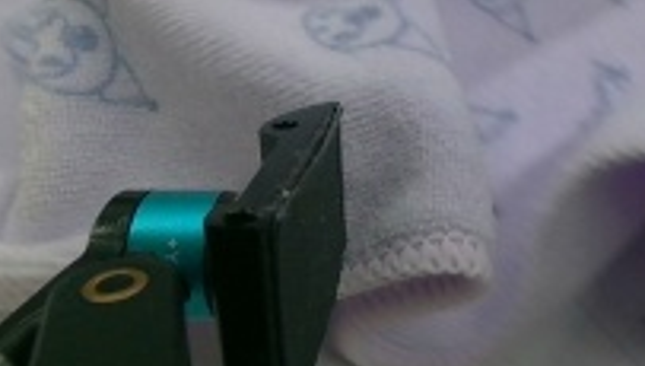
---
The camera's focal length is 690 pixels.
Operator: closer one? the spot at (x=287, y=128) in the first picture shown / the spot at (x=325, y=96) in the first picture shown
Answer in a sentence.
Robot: Between the spot at (x=287, y=128) in the first picture shown and the spot at (x=325, y=96) in the first picture shown, the one more in the foreground is the spot at (x=287, y=128) in the first picture shown.
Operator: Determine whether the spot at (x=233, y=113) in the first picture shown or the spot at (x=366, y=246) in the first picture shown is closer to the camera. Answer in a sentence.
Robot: Between the spot at (x=233, y=113) in the first picture shown and the spot at (x=366, y=246) in the first picture shown, the one closer to the camera is the spot at (x=366, y=246) in the first picture shown.
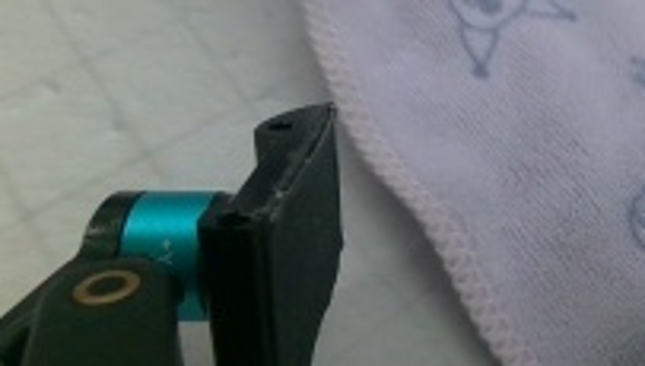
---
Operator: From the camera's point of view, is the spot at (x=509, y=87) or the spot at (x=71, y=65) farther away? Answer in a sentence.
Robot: Of the spot at (x=71, y=65) and the spot at (x=509, y=87), the camera is farther from the spot at (x=71, y=65).
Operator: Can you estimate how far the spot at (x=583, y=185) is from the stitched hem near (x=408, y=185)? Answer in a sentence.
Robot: The direct distance between the stitched hem near (x=408, y=185) and the spot at (x=583, y=185) works out to 32 mm.
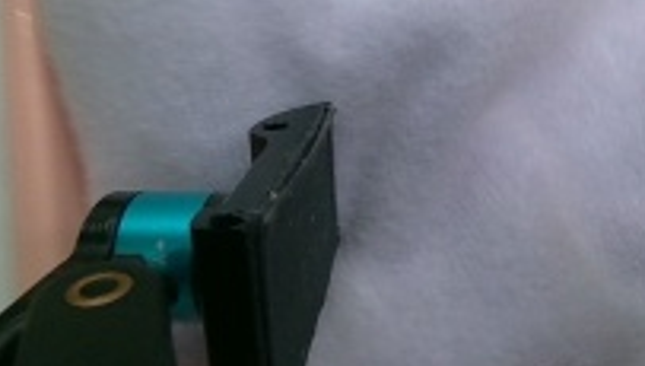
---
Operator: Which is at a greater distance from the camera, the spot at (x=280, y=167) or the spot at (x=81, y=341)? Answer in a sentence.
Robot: Given the spot at (x=280, y=167) and the spot at (x=81, y=341), the farther one from the lens is the spot at (x=280, y=167).
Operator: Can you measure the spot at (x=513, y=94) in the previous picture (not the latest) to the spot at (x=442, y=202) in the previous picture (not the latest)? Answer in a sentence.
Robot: The distance from the spot at (x=513, y=94) in the previous picture (not the latest) to the spot at (x=442, y=202) in the previous picture (not the latest) is 22 mm.
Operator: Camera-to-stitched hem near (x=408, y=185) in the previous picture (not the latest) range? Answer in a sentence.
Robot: The range from the camera to the stitched hem near (x=408, y=185) in the previous picture (not the latest) is 114 mm.
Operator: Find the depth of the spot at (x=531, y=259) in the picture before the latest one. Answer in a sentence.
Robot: The distance between the camera and the spot at (x=531, y=259) in the picture before the latest one comes out to 114 mm.
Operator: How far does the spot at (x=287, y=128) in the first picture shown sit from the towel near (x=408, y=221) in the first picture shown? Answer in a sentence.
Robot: From the towel near (x=408, y=221) in the first picture shown to the spot at (x=287, y=128) in the first picture shown it is 25 mm.
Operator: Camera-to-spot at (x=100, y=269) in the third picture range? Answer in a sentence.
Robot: The spot at (x=100, y=269) in the third picture is at a depth of 77 mm.
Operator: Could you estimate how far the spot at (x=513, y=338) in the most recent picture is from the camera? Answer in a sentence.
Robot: In camera coordinates, the spot at (x=513, y=338) in the most recent picture has a depth of 162 mm.
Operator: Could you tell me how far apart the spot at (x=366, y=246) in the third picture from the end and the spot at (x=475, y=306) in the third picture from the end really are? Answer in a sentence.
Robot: The distance from the spot at (x=366, y=246) in the third picture from the end to the spot at (x=475, y=306) in the third picture from the end is 22 mm.
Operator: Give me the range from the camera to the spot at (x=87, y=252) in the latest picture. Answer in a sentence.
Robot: The spot at (x=87, y=252) in the latest picture is at a depth of 86 mm.
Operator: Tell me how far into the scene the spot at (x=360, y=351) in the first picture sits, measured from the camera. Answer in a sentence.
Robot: The distance from the camera to the spot at (x=360, y=351) in the first picture is 110 mm.
